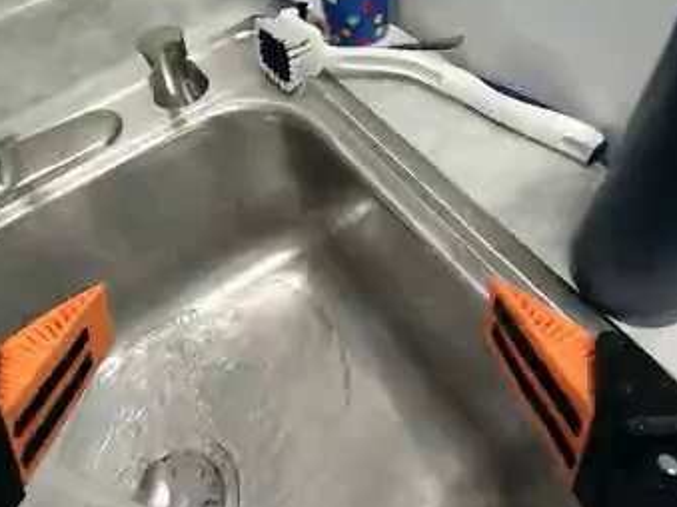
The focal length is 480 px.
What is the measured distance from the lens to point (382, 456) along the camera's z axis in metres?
0.47

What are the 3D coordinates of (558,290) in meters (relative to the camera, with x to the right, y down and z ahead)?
(0.133, 0.020, 0.310)

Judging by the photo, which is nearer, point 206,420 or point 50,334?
point 50,334

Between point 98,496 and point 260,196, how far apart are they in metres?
0.32

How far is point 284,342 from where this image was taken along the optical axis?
521 mm

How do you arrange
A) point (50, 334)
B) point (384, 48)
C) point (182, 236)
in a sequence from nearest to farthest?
1. point (50, 334)
2. point (384, 48)
3. point (182, 236)

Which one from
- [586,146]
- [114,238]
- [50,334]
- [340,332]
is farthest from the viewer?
[340,332]

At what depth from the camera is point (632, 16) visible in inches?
10.81

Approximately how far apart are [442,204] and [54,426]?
0.27 metres

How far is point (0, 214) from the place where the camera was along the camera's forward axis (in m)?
0.37

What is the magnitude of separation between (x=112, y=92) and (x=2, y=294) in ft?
0.68

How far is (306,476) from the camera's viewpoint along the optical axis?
0.47 meters

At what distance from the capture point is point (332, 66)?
39.5 cm

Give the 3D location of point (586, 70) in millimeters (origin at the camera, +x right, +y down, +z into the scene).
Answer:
(166, -124, 321)

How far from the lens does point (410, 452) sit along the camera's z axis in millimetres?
463

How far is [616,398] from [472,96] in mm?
290

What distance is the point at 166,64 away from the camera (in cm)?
38.3

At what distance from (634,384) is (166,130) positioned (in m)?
0.38

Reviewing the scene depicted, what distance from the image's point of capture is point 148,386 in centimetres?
50.2

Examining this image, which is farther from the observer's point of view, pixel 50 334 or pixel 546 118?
pixel 546 118

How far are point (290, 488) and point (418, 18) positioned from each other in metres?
0.45

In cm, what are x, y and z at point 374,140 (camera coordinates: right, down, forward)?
(2.8, -9.1, 37.8)
